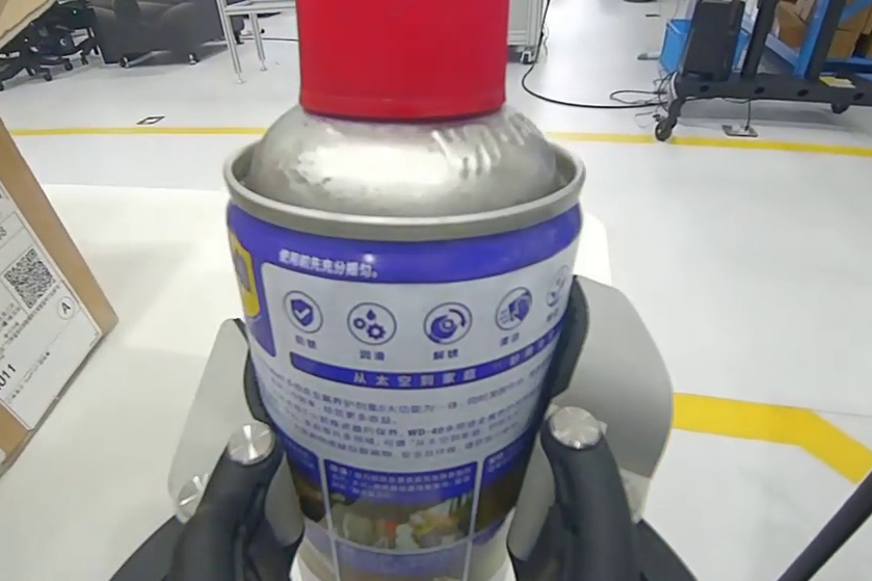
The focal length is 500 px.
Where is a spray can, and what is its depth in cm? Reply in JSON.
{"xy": [406, 222], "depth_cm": 6.8}
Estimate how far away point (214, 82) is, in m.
3.003
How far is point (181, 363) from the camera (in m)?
0.302
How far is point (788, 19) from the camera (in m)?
2.181
